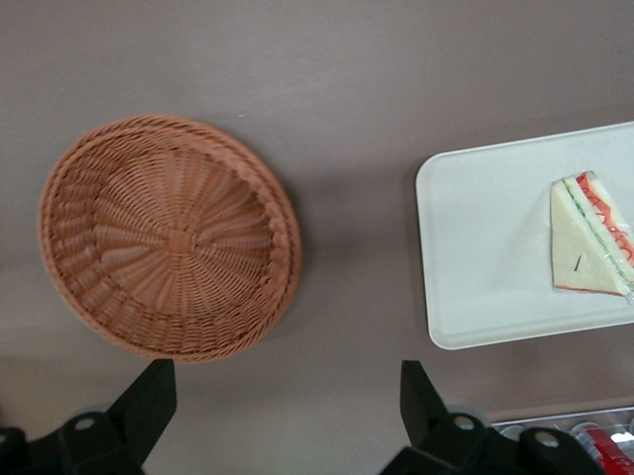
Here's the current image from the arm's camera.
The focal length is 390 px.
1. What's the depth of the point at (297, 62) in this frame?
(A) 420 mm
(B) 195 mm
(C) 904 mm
(A)
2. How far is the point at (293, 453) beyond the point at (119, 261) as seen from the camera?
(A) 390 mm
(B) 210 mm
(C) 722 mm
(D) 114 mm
(D)
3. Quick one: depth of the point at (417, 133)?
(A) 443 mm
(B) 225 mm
(A)
